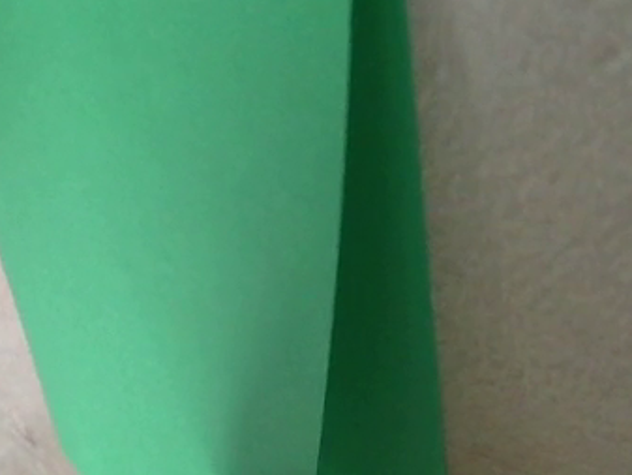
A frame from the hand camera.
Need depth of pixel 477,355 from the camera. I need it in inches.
Approx. 3.1 in

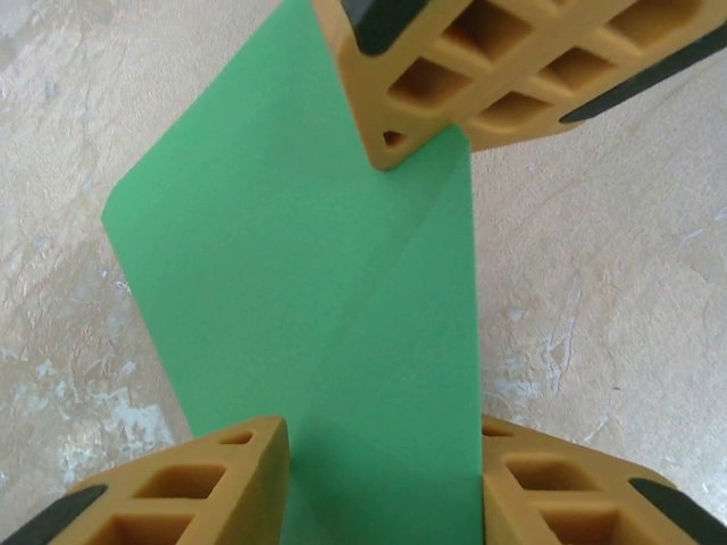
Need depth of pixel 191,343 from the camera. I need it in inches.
Approx. 4.9 in

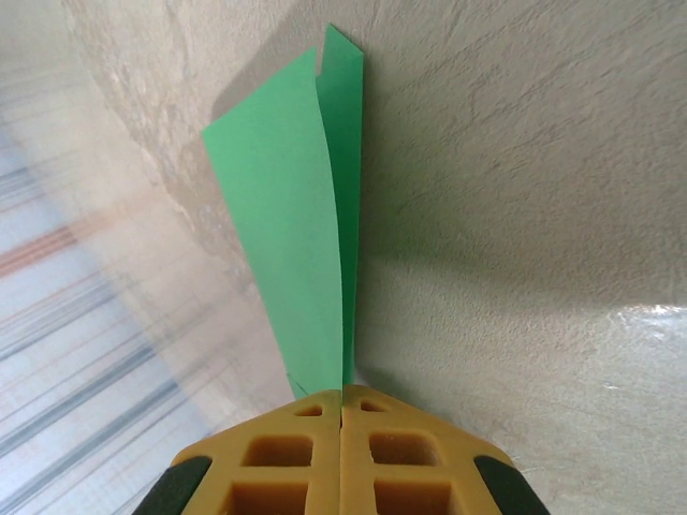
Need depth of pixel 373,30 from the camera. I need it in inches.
Approx. 3.4 in

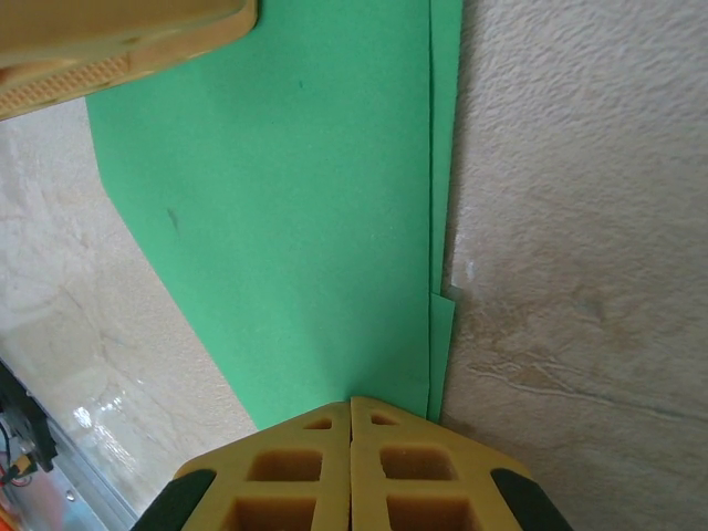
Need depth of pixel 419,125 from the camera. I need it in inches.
Approx. 2.4 in

